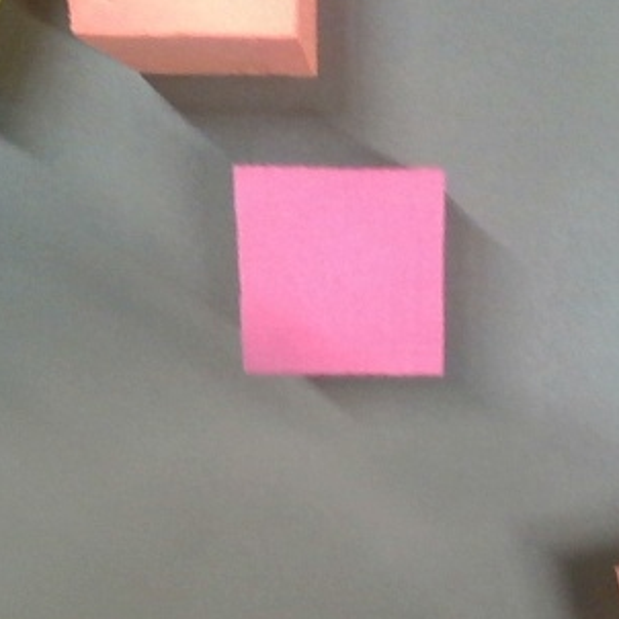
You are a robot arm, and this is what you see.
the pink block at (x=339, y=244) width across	0.058 m.
